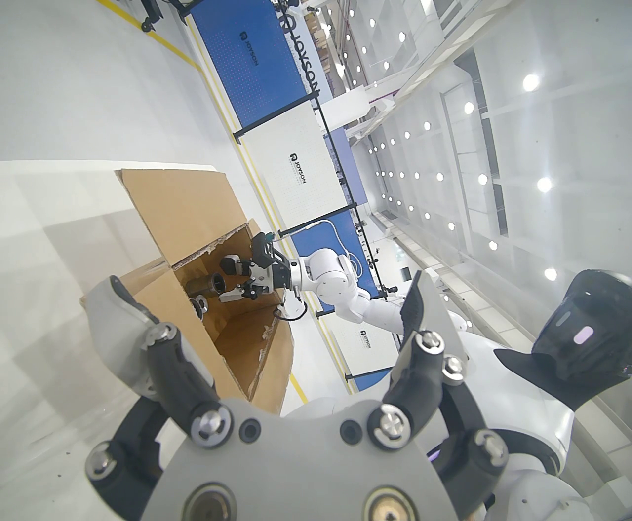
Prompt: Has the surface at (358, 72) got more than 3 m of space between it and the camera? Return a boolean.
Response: true

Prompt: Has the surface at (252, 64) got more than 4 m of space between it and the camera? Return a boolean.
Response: false

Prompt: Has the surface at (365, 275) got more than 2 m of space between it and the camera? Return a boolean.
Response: true

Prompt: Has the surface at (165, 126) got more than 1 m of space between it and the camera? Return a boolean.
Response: true

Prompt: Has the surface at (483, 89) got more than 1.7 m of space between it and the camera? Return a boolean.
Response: true

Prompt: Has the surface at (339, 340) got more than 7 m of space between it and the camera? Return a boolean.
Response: false

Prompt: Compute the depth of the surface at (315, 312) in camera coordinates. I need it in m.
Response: The distance from the camera to the surface at (315, 312) is 3.75 m.

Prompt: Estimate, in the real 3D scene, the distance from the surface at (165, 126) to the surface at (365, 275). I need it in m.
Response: Going straight from the surface at (165, 126) to the surface at (365, 275) covers 2.91 m.

